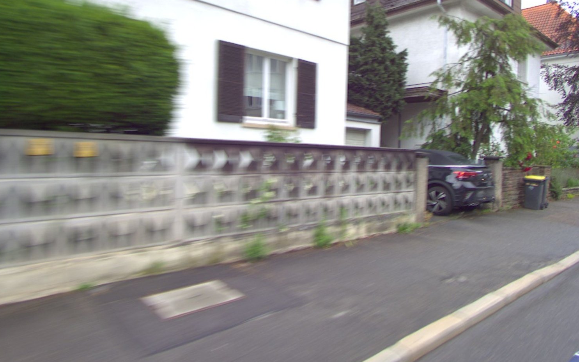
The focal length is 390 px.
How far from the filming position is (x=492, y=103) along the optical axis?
38.2ft

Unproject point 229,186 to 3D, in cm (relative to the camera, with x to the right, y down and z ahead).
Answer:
(-74, 6, 478)

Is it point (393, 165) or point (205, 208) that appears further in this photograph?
point (393, 165)

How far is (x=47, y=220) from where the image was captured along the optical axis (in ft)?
11.5

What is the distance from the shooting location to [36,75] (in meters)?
3.21

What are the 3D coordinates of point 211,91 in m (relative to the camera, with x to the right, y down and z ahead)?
(-1.60, -1.77, 7.88)

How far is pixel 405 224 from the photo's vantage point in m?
7.35

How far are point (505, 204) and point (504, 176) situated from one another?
72cm

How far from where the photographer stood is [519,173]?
11.2 m

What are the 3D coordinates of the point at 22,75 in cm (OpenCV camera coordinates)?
(-225, -86, 316)

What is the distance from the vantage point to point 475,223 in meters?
8.26

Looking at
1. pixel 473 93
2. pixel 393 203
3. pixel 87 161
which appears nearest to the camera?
pixel 87 161

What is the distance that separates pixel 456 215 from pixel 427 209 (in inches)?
30.0

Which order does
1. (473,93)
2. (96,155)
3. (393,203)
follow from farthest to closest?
(473,93), (393,203), (96,155)

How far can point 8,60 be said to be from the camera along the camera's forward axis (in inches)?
122

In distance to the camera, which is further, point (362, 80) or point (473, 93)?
point (362, 80)

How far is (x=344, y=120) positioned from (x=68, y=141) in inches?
371

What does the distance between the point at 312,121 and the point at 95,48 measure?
21.9ft

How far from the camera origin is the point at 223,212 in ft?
15.6

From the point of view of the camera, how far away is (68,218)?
362cm

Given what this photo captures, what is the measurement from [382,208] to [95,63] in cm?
513

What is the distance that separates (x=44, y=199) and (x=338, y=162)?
13.3ft
